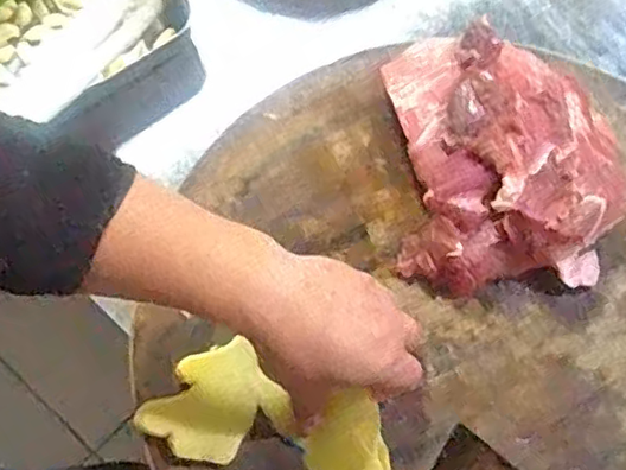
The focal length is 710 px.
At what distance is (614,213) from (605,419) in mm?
144

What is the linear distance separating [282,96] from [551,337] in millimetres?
273

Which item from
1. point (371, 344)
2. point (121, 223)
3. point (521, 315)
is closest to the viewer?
point (121, 223)

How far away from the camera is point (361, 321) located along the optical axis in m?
0.41

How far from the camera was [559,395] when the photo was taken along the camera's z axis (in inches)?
19.07

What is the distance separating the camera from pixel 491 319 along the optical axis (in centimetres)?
50.2

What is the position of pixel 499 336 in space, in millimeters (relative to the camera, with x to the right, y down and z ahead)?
(134, 73, 499)

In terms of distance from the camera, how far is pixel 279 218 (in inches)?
20.73

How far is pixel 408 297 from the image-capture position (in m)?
0.51

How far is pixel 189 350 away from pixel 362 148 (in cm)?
19.7

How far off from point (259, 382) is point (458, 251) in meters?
0.17

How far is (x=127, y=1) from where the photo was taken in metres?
0.63

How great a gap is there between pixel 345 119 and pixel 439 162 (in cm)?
8.8

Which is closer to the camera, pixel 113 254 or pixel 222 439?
pixel 113 254

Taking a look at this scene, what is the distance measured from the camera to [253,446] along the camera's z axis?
1.573 ft

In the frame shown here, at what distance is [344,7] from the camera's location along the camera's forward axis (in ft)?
2.21

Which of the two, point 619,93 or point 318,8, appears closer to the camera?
point 619,93

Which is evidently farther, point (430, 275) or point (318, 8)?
point (318, 8)

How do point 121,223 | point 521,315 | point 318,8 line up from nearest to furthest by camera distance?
1. point 121,223
2. point 521,315
3. point 318,8

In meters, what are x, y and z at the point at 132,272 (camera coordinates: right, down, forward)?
(-0.091, 0.019, 0.364)

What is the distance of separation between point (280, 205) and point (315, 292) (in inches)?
5.63

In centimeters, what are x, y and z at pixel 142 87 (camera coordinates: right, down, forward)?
(-15.0, -13.1, 64.9)

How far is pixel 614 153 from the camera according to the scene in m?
0.51
